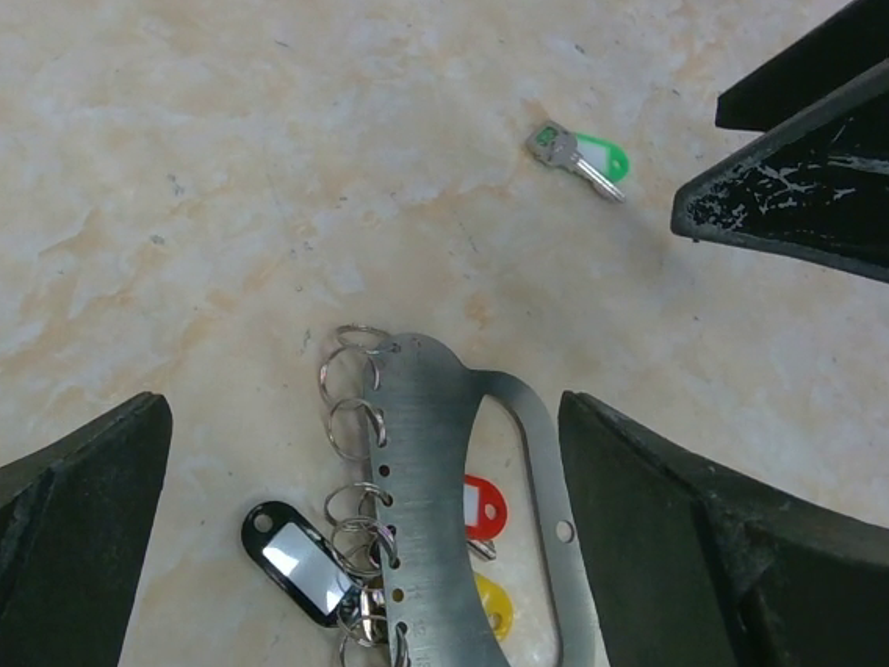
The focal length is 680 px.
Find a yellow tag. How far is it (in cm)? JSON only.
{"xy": [493, 606], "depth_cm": 23.3}
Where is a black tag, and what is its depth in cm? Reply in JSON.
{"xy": [304, 566], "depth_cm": 22.5}
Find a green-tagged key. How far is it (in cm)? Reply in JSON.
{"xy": [583, 158], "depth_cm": 32.0}
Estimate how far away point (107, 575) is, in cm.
11.4
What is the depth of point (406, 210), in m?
0.290
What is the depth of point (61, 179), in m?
0.261
